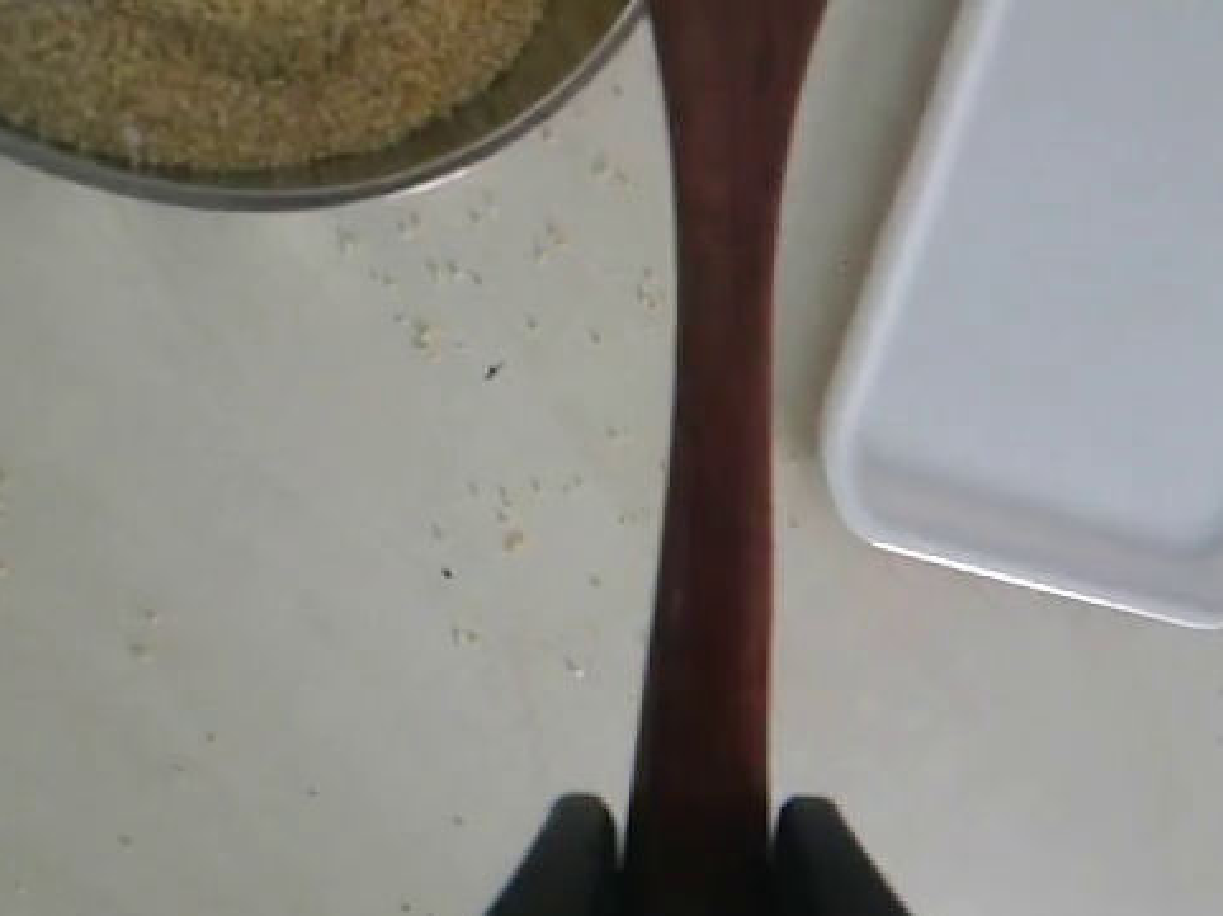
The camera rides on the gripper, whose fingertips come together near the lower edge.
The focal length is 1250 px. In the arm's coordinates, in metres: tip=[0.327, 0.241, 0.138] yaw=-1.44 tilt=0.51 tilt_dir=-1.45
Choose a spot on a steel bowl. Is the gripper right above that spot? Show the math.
Steel bowl: at (579, 36)
Going straight down, the gripper lands at: (310, 477)
Error right in the picture ≈ 0.029 m
Error up in the picture ≈ 0.078 m
Picture right, in the arm's axes = (cos(yaw), sin(yaw)) = (cos(-1.44), sin(-1.44)) = (0.130, -0.991)
Picture up, in the arm's axes = (-sin(yaw), cos(yaw)) = (0.991, 0.130)
Move = error right · picture right + error up · picture up = 0.029 · (0.130, -0.991) + 0.078 · (0.991, 0.130) = (0.081, -0.019) m
New position = tip + move = (0.327, 0.241) + (0.081, -0.019) = (0.408, 0.222) m
Length of the move = √(0.081² + (-0.019)²) = 0.083 m
Lined up (within 0.02 m)? 0.083 ≥ 0.02, so no
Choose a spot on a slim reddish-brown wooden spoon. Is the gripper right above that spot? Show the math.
Slim reddish-brown wooden spoon: at (732, 52)
Going straight down, the gripper lands at: (310, 477)
Error right in the picture ≈ 0.007 m
Error up in the picture ≈ 0.075 m
Picture right, in the arm's axes = (cos(yaw), sin(yaw)) = (cos(-1.44), sin(-1.44)) = (0.130, -0.991)
Picture up, in the arm's axes = (-sin(yaw), cos(yaw)) = (0.991, 0.130)
Move = error right · picture right + error up · picture up = 0.007 · (0.130, -0.991) + 0.075 · (0.991, 0.130) = (0.075, 0.003) m
New position = tip + move = (0.327, 0.241) + (0.075, 0.003) = (0.402, 0.244) m
Length of the move = √(0.075² + 0.003²) = 0.075 m
Lined up (within 0.02 m)? 0.075 ≥ 0.02, so no
